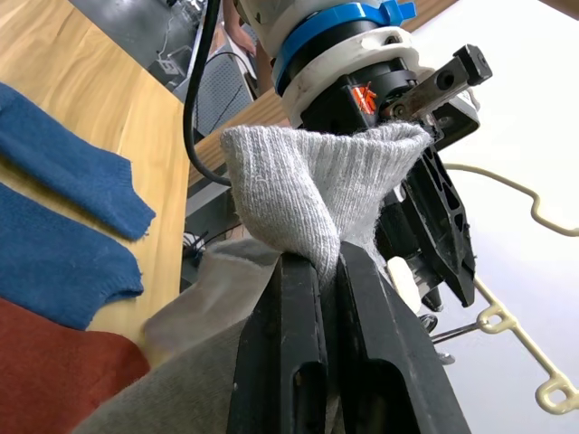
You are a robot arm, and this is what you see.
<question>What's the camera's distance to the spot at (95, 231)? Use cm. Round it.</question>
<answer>31 cm</answer>
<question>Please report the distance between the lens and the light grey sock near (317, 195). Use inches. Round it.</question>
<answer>4 in</answer>
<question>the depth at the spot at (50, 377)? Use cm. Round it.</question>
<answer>23 cm</answer>
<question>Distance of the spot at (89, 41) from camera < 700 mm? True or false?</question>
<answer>true</answer>
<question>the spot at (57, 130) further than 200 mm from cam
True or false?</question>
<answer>true</answer>
